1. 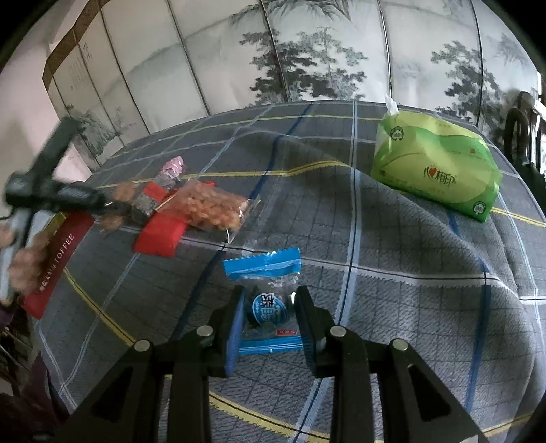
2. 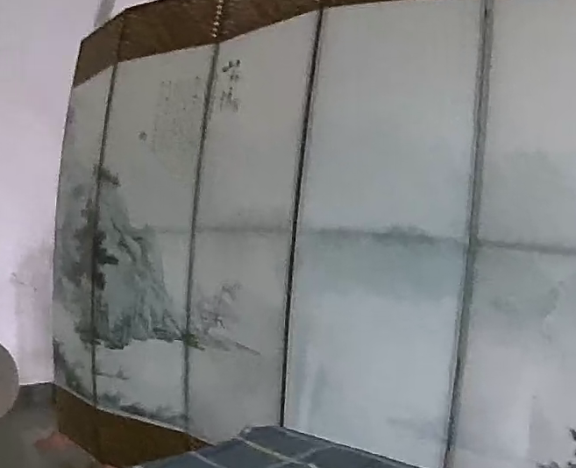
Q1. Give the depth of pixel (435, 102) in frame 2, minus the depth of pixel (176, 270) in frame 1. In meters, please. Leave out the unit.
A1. 1.222

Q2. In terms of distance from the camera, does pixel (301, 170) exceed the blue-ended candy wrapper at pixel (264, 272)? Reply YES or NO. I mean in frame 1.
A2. YES.

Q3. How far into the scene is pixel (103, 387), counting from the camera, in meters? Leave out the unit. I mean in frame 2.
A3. 2.167

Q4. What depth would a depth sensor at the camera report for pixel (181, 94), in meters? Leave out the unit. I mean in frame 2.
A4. 2.036

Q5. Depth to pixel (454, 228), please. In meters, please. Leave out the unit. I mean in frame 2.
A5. 1.332

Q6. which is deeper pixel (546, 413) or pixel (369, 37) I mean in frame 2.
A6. pixel (369, 37)

